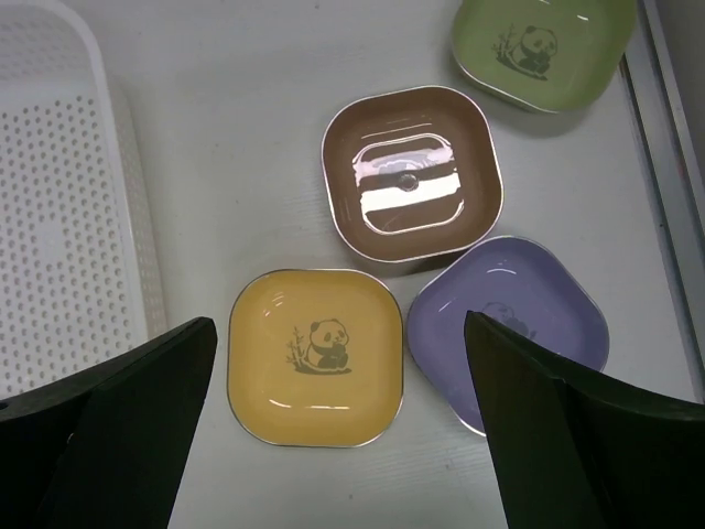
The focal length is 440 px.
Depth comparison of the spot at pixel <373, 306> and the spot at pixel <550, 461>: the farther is the spot at pixel <373, 306>.
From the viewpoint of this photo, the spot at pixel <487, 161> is 0.372 m away.
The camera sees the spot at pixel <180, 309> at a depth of 0.389 m.
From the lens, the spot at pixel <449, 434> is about 0.374 m away.
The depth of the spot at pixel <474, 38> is 0.403 m.
